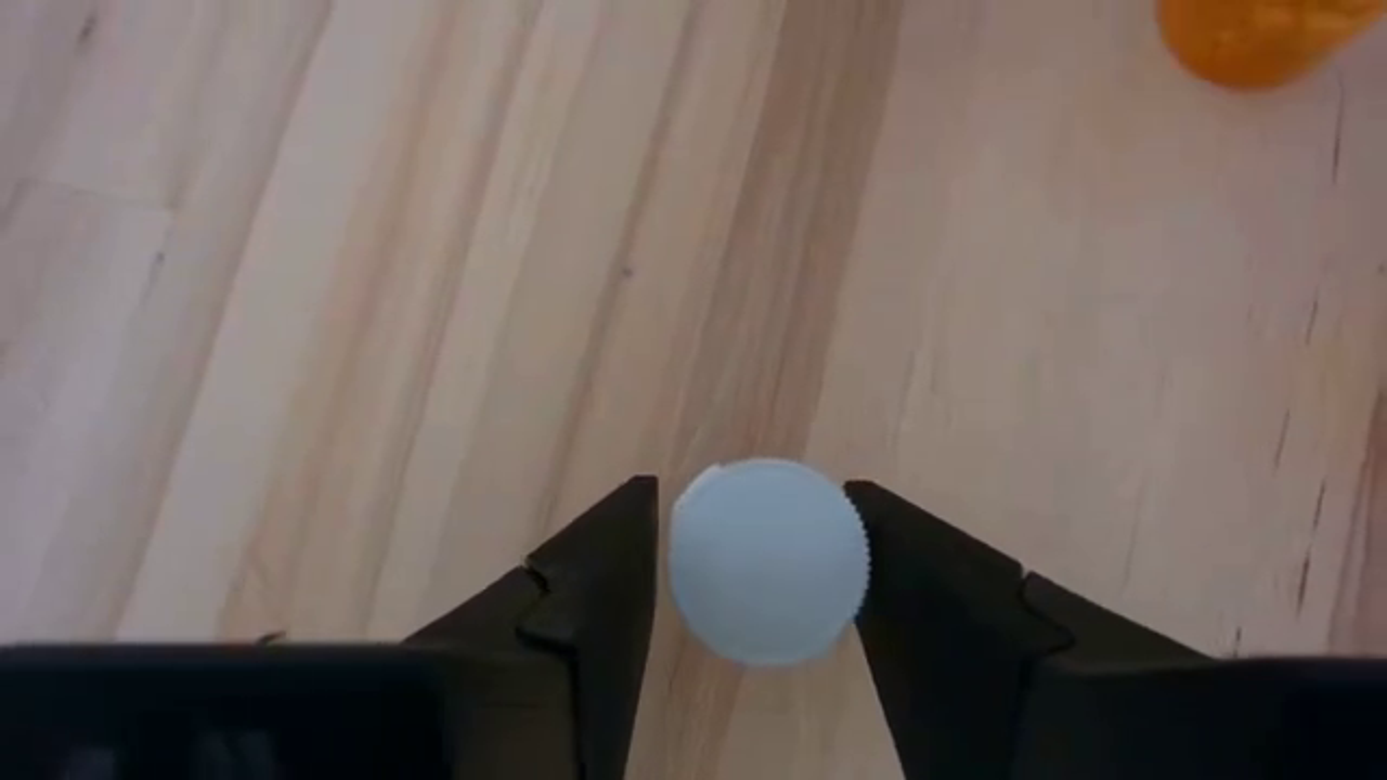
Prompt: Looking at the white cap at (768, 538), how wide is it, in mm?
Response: Looks like 25 mm.

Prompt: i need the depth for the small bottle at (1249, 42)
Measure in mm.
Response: It's roughly 151 mm from the lens.

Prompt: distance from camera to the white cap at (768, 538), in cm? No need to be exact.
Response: I'd estimate 9 cm.

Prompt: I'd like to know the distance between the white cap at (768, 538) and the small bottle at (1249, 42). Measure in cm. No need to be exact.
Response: It comes to 16 cm.

